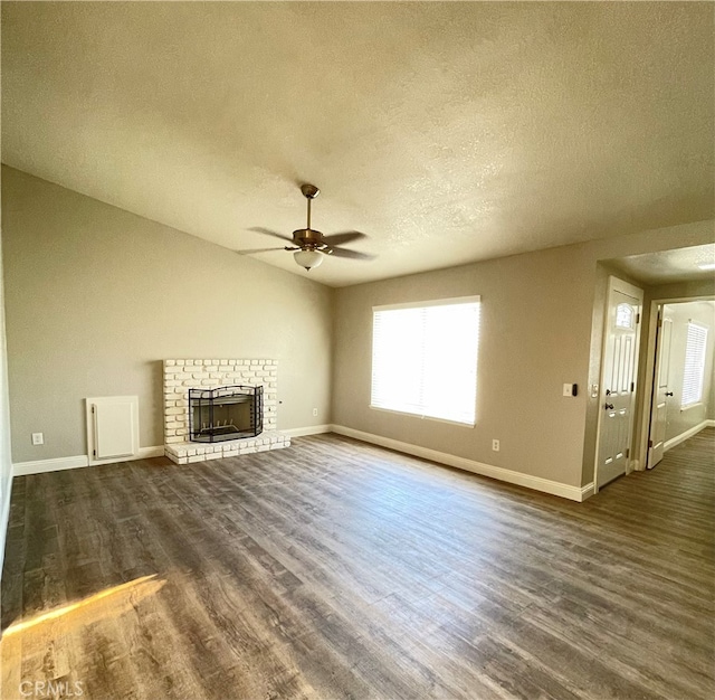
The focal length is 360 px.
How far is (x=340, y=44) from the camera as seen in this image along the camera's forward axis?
1859 millimetres

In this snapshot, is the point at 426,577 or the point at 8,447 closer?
the point at 426,577

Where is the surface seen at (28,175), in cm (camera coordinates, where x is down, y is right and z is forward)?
(-192, -361, 400)

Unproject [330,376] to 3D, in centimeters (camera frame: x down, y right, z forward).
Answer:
(47, -49, 652)

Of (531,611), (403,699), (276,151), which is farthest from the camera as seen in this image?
(276,151)

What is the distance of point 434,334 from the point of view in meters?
4.96

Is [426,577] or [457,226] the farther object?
[457,226]

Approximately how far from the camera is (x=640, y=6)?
1463mm

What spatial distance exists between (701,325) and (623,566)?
251 inches

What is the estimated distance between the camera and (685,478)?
14.1ft

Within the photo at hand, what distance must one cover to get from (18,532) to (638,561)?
455 centimetres

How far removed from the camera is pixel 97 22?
6.61ft

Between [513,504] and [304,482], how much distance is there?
2102 mm

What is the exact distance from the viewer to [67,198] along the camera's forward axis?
4.21 metres

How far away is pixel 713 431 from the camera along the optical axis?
23.3 feet

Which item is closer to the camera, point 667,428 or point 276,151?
point 276,151

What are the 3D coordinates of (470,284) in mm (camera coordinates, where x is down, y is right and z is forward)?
(-807, 1400, 4500)

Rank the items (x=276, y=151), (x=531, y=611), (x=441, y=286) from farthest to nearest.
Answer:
1. (x=441, y=286)
2. (x=276, y=151)
3. (x=531, y=611)

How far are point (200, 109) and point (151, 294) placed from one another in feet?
9.46

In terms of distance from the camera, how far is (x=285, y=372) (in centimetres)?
593

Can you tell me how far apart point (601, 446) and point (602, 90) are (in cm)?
335

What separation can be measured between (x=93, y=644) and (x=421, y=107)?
330 cm

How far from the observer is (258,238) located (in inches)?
186
